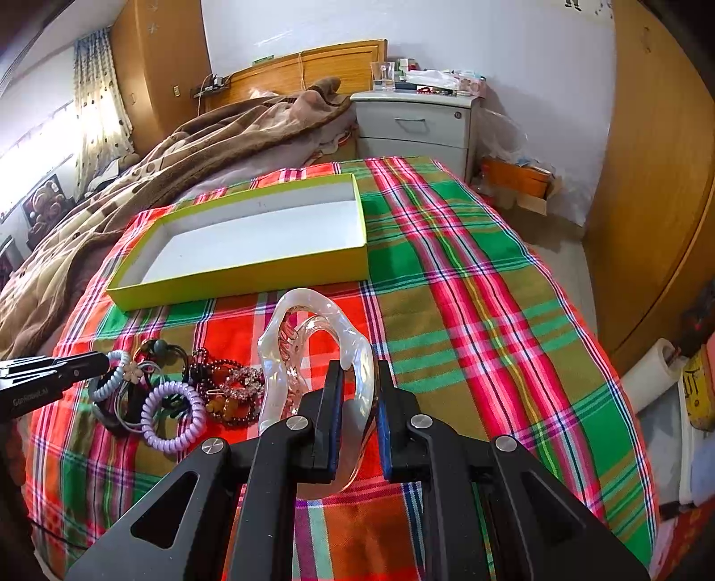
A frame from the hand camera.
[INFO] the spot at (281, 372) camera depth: 10.5cm
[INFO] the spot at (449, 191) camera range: 30.8cm
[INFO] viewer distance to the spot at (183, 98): 129.2cm
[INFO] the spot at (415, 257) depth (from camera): 23.1cm
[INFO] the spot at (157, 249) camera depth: 29.3cm
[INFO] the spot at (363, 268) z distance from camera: 21.3cm
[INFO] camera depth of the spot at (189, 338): 18.9cm
